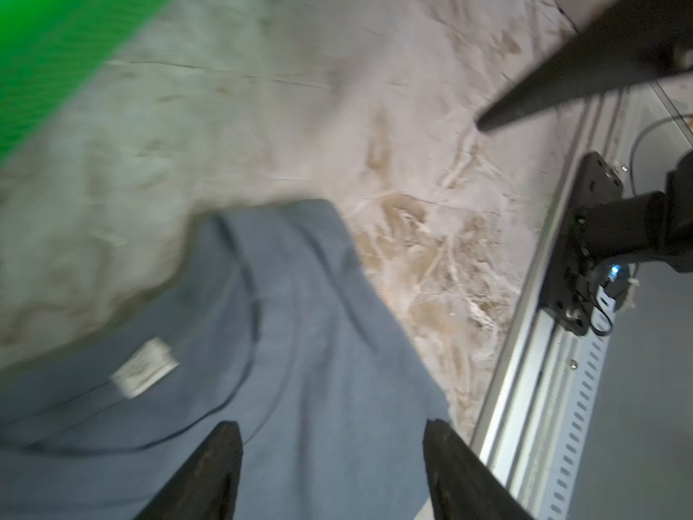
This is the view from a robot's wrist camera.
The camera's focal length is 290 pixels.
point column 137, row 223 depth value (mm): 168
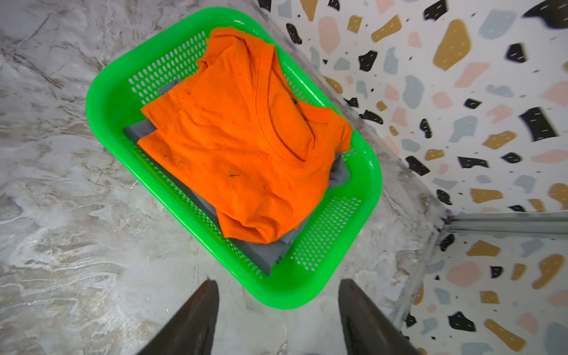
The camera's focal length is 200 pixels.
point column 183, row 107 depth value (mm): 275
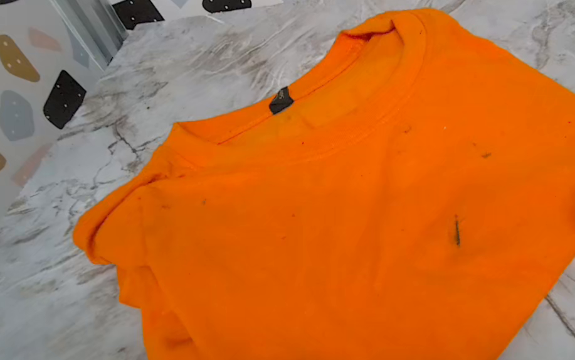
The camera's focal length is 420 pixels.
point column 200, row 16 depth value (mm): 476
